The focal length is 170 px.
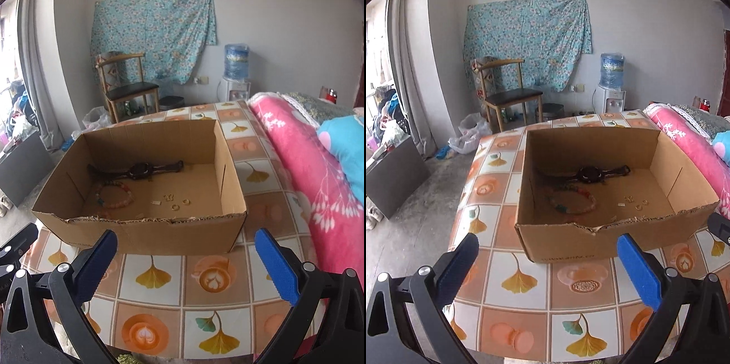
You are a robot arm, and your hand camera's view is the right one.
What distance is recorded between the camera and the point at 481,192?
354mm

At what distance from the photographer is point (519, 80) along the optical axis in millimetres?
1339

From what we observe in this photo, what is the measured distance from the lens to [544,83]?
163.5 cm

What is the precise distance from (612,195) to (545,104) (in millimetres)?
1501

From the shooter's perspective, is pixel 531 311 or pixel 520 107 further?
pixel 520 107

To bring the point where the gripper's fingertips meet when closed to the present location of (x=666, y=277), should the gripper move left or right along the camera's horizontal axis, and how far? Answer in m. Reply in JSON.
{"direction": "right", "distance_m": 0.058}

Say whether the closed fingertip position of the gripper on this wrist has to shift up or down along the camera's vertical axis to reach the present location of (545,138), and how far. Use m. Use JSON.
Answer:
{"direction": "up", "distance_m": 0.124}

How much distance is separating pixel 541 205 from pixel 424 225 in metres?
0.915

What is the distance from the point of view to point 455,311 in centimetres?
17.2

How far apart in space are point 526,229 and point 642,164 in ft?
1.105

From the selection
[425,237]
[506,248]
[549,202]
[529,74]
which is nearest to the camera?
[506,248]

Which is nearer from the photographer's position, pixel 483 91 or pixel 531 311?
pixel 531 311

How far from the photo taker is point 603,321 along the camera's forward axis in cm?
16.3

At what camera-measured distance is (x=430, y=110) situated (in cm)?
117.1

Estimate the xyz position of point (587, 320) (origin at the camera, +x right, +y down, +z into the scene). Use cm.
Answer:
(5.3, 18.1, 16.8)

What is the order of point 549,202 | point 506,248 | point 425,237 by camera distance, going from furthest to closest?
point 425,237
point 549,202
point 506,248

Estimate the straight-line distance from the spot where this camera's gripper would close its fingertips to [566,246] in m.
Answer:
0.081

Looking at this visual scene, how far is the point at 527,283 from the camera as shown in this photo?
215mm

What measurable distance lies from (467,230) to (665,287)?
30.9 centimetres

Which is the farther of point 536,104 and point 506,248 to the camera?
point 536,104

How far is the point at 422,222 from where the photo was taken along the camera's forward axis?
33.08 inches

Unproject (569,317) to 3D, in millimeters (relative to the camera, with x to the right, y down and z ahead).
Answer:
(30, 178, 174)

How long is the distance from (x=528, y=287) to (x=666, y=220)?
203 millimetres

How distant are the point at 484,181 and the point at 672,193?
41.7cm

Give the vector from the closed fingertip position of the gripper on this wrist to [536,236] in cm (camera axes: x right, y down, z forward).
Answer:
(-1.0, 1.7, 4.5)

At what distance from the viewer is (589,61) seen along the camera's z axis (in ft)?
4.942

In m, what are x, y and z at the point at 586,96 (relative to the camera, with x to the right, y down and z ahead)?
(0.449, -0.991, 1.785)
